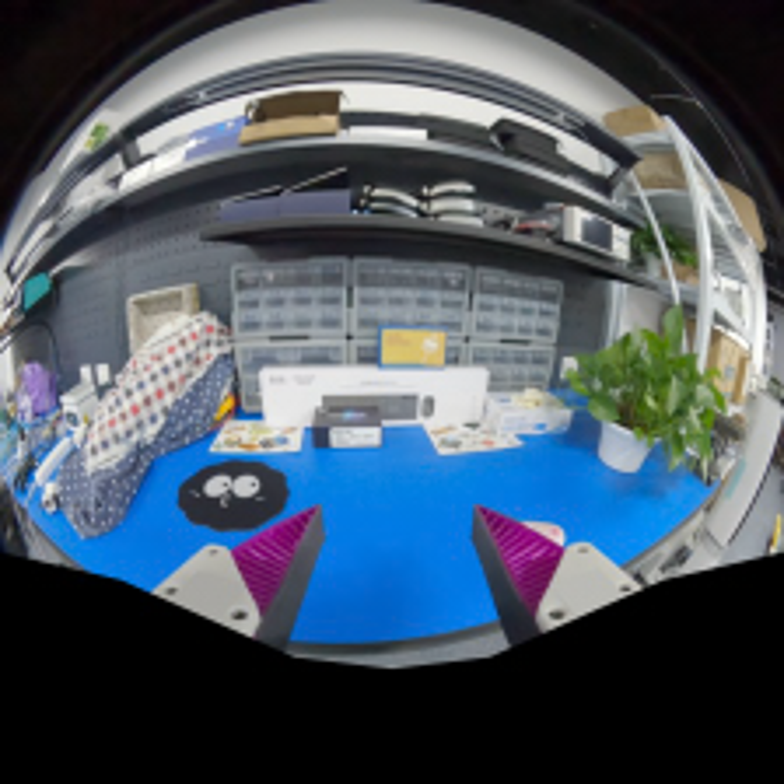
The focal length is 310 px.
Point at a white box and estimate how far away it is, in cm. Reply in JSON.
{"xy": [449, 397], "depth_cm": 73.0}
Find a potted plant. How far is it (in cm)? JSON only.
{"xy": [649, 407], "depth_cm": 42.0}
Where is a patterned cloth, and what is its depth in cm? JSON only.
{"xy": [180, 351], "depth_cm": 58.0}
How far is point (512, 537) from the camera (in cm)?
11.2
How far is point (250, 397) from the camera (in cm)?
73.4
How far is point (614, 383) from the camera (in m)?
0.532
